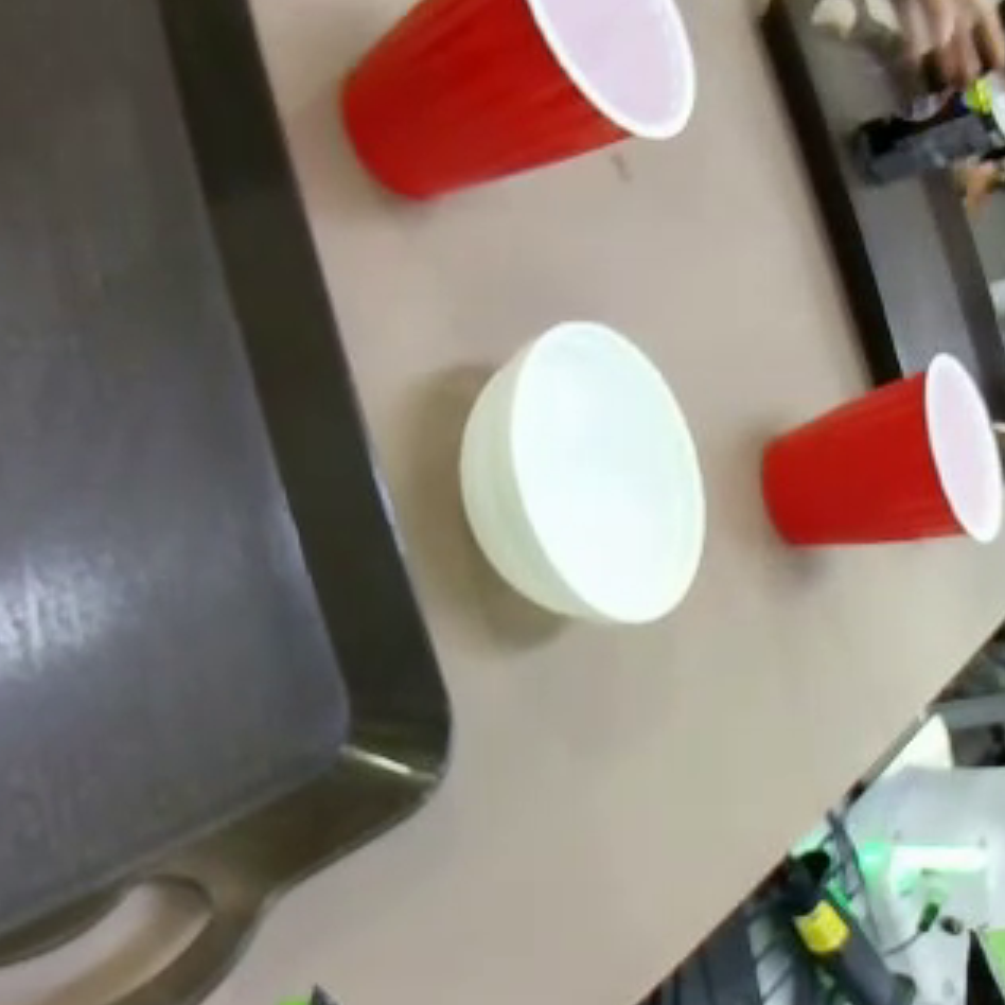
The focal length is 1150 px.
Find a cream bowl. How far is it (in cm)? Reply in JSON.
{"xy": [589, 472], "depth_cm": 43.5}
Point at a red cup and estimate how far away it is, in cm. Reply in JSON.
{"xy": [516, 49], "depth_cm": 35.1}
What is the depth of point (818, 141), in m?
0.746
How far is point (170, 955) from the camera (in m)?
0.291
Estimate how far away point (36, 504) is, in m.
0.296
